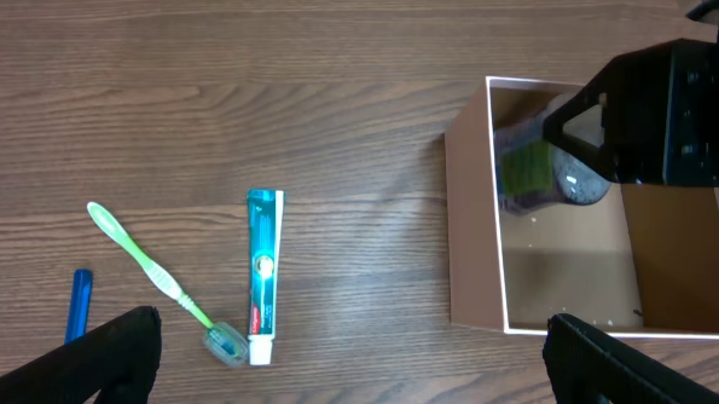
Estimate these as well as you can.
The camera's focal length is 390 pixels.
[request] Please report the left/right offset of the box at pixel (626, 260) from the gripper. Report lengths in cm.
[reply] right by 26.2 centimeters
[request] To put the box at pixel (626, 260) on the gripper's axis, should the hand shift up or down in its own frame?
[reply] down
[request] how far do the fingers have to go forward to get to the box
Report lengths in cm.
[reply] roughly 23.6 centimeters
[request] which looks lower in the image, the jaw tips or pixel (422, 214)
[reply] the jaw tips
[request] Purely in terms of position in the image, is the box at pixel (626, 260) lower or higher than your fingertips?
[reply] higher
